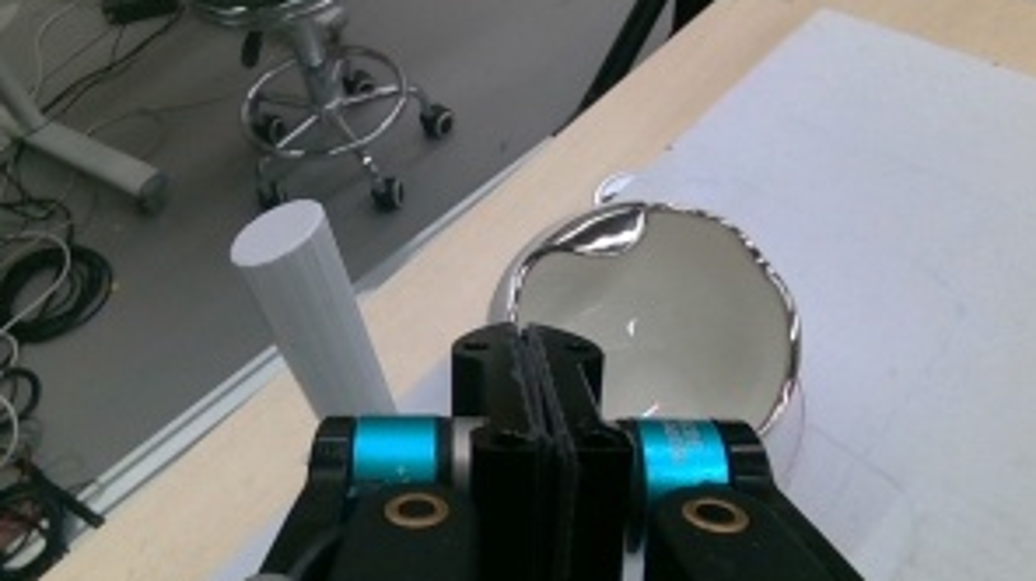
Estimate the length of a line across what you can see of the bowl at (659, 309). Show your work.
Actual size ≈ 12.7 cm
Opposite edges: (503, 301), (800, 323)
Apparent size = √((800 - 503)² + (323 - 301)²) = 298 px
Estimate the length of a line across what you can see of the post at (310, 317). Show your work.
Actual size ≈ 1.9 cm
Opposite edges: (273, 332), (355, 301)
Apparent size = √((355 - 273)² + (332 - 301)²) = 88 px
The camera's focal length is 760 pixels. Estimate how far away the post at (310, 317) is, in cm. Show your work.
Distance = focal length · actual size / apparent size = 760 · 1.9 / 88 = 16.4 cm
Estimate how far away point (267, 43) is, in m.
1.778
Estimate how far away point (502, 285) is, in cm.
32.9
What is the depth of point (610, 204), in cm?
32.7
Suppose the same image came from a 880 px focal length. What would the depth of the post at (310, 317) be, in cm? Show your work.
Distance = focal length · actual size / apparent size = 880 · 1.9 / 88 = 19.0 cm
